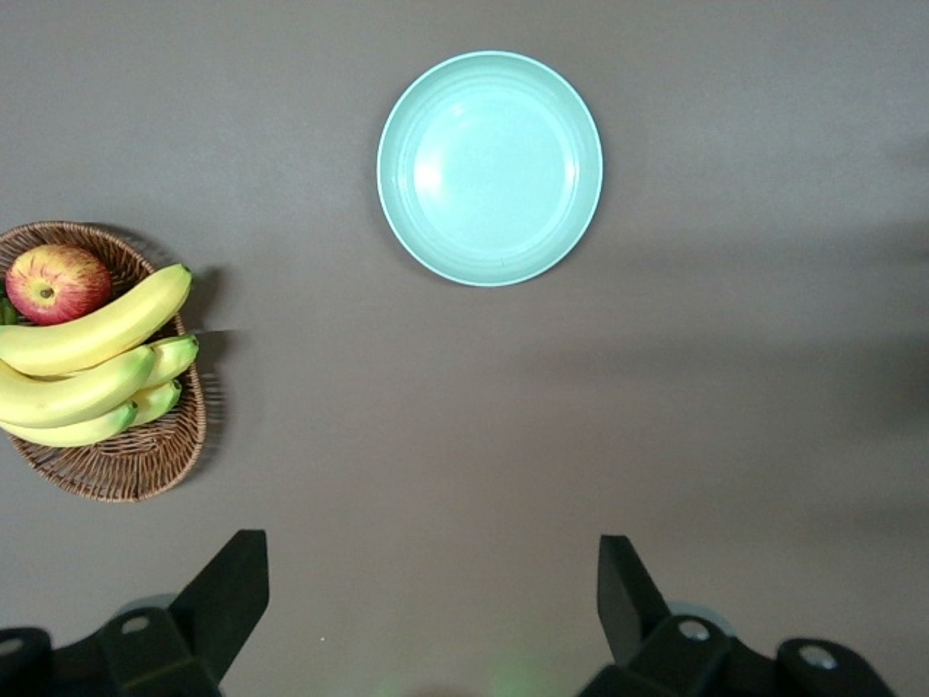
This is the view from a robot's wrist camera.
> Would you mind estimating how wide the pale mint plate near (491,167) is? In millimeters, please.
201mm.
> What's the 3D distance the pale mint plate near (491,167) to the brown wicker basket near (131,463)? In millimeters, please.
469mm.
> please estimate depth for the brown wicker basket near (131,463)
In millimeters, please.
576mm.
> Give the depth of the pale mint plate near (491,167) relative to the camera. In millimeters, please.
511mm.
